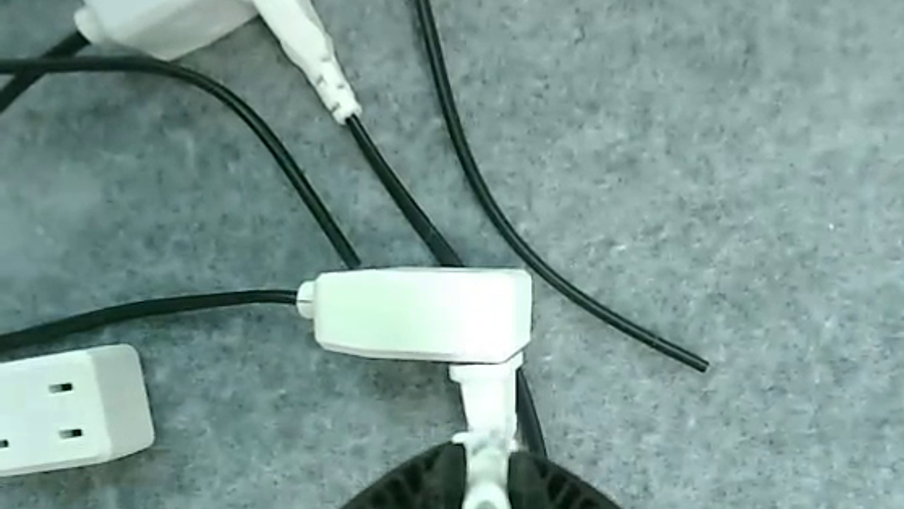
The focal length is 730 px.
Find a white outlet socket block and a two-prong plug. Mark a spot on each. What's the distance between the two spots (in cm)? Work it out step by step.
White outlet socket block: at (63, 412), depth ≈ 18.3 cm
Two-prong plug: at (426, 312), depth ≈ 16.6 cm
Gap across the image ≈ 9.6 cm
Depth gap = 18.3 − 16.6 = 1.7 cm
Total distance = √(gap across the image² + depth gap²) = √(9.6² + 1.7²) = 9.7 cm
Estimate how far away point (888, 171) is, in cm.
18.6
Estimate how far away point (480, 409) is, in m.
0.17
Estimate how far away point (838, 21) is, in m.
0.18
